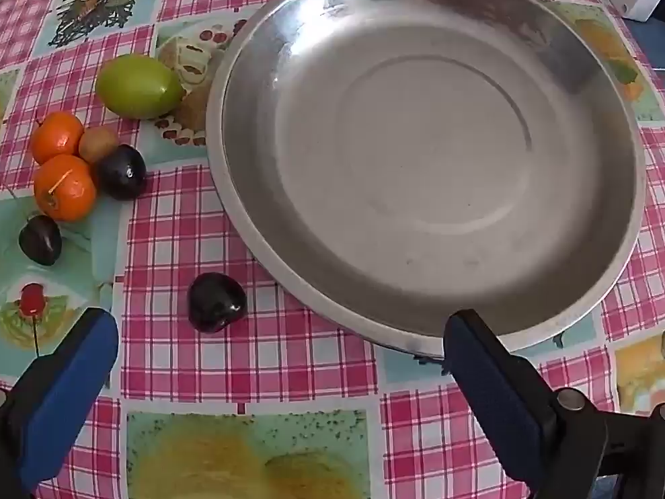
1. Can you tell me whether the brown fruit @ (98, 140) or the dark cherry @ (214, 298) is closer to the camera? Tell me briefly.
Pretty sure it's the dark cherry.
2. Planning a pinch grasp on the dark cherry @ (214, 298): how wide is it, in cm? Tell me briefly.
2.7 cm, roughly.
